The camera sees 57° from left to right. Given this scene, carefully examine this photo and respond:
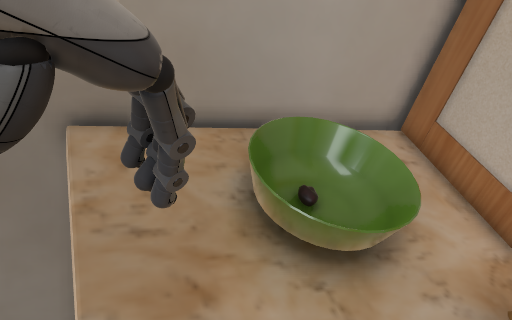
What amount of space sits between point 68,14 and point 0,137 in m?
0.052

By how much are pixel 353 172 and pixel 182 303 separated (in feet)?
1.044

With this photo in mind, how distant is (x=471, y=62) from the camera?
2.346ft

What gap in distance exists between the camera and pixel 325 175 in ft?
2.163

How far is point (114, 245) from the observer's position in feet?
1.604

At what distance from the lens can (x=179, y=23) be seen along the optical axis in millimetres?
612

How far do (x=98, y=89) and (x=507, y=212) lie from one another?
0.593 metres

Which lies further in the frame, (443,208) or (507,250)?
(443,208)

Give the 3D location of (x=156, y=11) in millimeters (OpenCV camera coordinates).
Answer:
(-126, -188, 592)

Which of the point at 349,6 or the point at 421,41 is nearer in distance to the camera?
the point at 349,6

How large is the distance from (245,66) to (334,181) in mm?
212

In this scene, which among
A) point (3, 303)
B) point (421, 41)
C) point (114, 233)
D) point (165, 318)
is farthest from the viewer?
point (3, 303)

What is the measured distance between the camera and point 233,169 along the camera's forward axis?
0.642 meters

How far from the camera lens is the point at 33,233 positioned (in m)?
0.756

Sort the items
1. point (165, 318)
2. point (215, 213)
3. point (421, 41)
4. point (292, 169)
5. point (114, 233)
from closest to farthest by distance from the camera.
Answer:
point (165, 318) < point (114, 233) < point (215, 213) < point (292, 169) < point (421, 41)

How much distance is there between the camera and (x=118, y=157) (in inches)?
23.71

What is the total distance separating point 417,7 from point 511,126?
0.227 m

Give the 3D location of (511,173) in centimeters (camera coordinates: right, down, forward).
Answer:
(35.9, 1.9, 65.6)

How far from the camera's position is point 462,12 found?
28.52 inches

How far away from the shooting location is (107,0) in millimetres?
191

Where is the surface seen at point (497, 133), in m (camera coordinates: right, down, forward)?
(0.349, -0.038, 0.675)

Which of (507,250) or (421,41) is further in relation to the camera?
(421,41)

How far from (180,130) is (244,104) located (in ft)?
1.615
